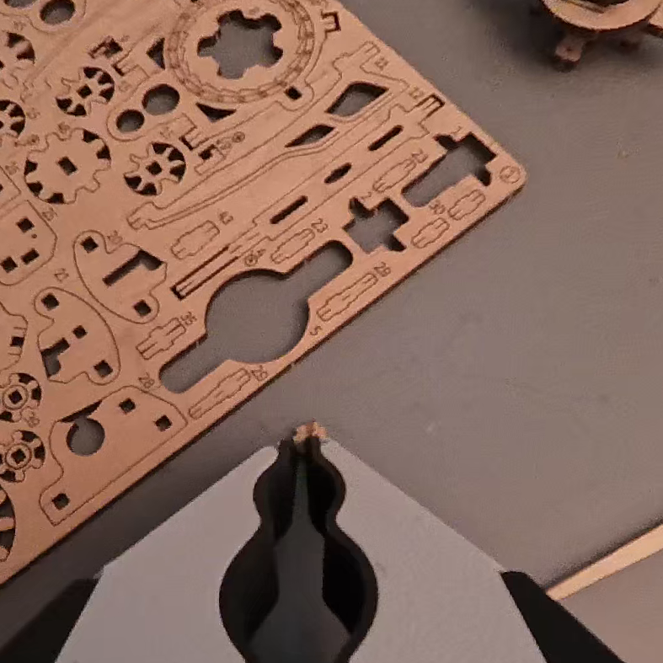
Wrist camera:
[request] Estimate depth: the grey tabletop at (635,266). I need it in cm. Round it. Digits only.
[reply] 17
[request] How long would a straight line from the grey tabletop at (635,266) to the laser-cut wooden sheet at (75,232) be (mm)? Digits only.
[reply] 138
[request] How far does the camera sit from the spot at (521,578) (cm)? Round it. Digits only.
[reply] 9
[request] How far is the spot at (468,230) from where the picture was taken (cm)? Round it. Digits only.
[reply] 18
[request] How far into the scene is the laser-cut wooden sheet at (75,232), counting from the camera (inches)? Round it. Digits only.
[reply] 7
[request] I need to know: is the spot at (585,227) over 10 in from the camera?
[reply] No
